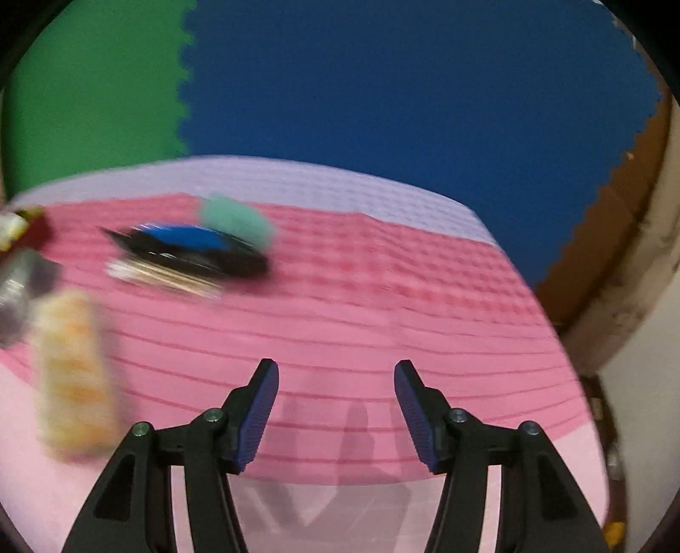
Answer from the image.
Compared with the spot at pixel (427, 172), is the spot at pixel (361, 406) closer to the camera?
Yep

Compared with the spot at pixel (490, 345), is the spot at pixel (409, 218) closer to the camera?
Nope

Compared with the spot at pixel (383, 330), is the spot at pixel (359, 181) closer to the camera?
Nope

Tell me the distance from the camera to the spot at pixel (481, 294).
24.6 cm

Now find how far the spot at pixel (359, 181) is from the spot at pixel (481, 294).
25.8 cm

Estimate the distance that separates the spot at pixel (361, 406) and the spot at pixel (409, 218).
27.0 cm

